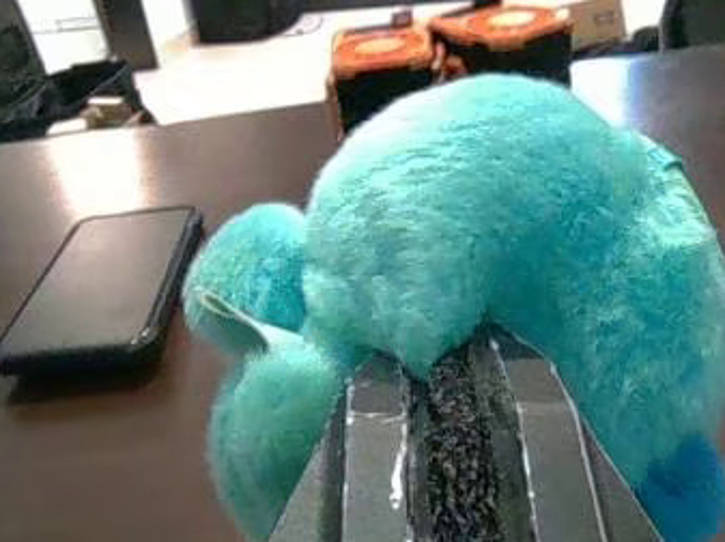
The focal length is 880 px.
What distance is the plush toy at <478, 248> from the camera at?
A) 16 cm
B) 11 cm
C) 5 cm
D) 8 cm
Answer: B
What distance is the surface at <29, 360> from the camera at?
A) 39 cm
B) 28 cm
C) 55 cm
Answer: A
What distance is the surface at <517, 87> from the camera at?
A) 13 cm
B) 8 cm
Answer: A
